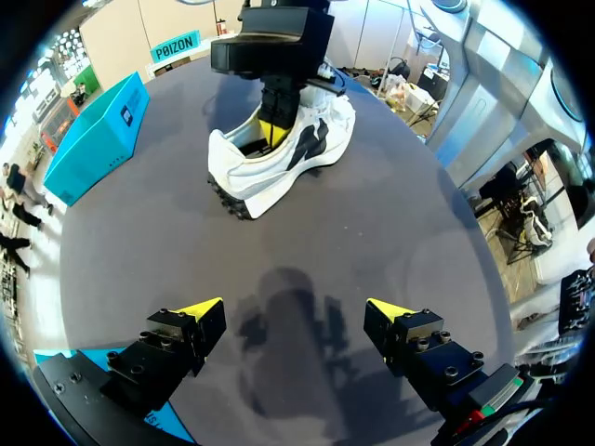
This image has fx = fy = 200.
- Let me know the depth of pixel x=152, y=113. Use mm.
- 395 millimeters
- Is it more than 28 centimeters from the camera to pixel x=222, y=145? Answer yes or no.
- no
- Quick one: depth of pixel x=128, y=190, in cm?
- 28.7 centimeters
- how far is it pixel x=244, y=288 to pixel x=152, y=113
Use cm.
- 57.5 centimeters
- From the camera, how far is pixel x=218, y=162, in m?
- 0.189 meters
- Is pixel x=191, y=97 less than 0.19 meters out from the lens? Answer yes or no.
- no
